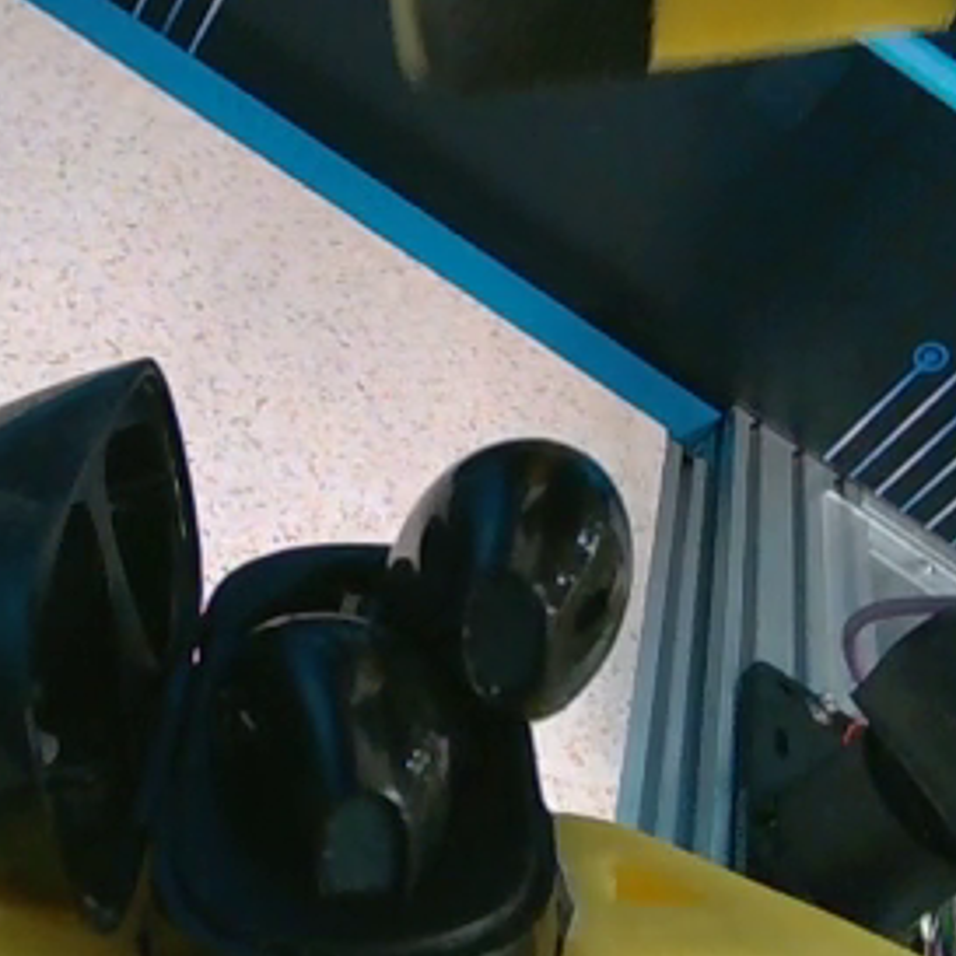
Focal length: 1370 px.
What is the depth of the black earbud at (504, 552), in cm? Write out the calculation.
Actual size: about 1.3 cm
Endpoints: (433, 490), (609, 645)
Size in pixels = sqrt((609 - 433)^2 + (645 - 490)^2) = 235 px
Depth = focal length * actual size / size in pixels = 1370 * 1.3 / 235 = 7.6 cm
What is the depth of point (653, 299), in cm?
75.7
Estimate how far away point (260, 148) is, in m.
0.731
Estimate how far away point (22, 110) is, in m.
0.623
